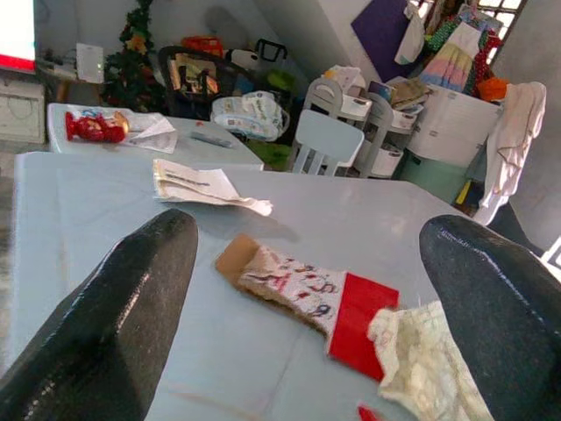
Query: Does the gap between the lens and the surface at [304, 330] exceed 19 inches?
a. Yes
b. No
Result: b
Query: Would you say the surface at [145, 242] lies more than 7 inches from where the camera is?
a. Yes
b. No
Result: b
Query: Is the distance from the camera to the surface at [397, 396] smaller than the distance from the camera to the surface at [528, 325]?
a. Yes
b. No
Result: b
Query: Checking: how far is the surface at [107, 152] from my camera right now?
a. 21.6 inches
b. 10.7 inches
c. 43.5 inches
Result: c
